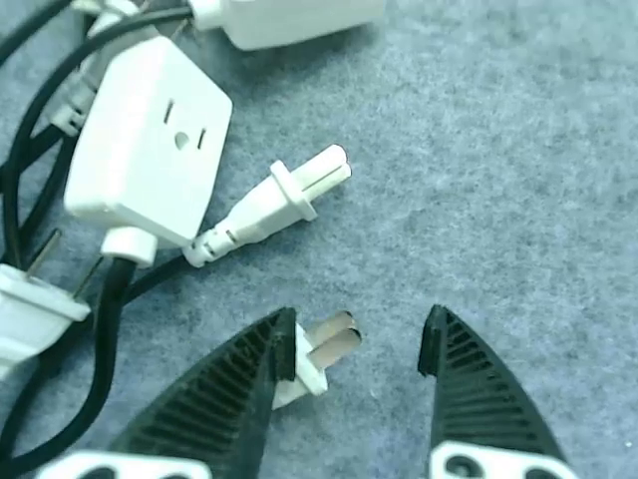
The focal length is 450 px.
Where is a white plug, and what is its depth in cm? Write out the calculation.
Position in the image: (255, 24)
Endpoints: (194, 24), (361, 24)
Apparent size = 361 - 194 = 167 px
Real size ≈ 4.8 cm
Distance = focal length * real size / apparent size = 450 * 4.8 / 167 = 12.9 cm
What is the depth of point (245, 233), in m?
0.123
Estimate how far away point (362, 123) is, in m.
0.141
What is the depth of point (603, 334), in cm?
14.5
